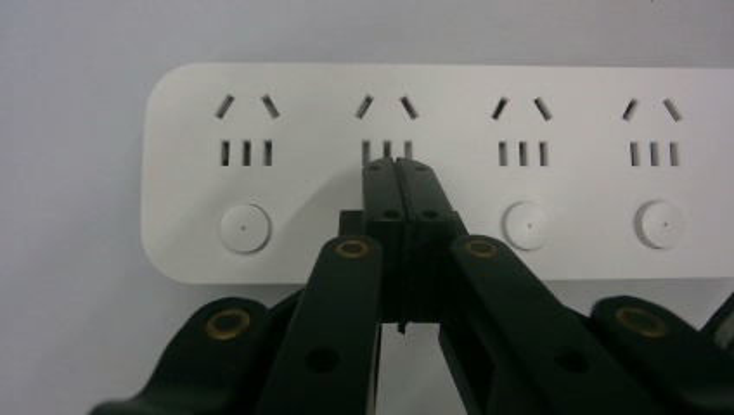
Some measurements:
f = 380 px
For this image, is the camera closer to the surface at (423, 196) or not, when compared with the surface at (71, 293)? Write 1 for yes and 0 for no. 1
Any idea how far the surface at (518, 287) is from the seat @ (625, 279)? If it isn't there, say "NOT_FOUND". NOT_FOUND
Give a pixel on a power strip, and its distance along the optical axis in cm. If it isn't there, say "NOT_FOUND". (450, 95), 11.7 cm
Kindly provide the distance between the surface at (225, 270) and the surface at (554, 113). That's roughly 11.2 cm.
